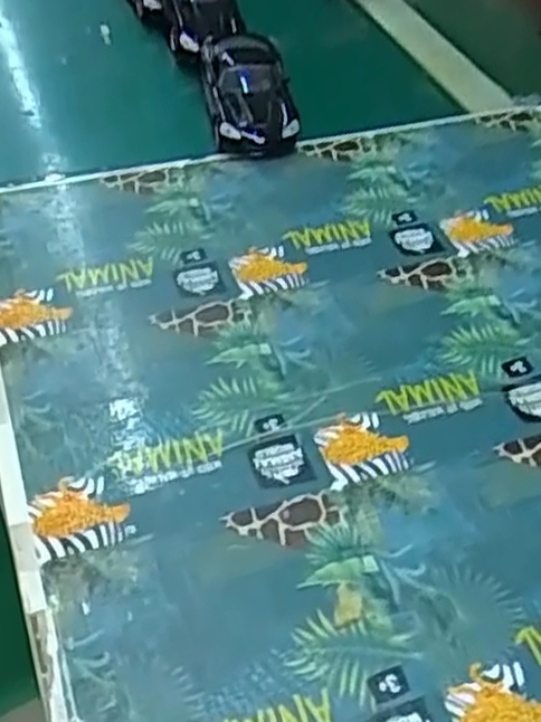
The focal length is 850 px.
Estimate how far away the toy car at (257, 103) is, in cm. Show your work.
Opposite edges: (250, 33), (250, 156)
True size ≈ 9.1 cm
Apparent size = 156 - 33 = 123 px
Distance = focal length × true size / apparent size = 850 × 9.1 / 123 = 62.9 cm
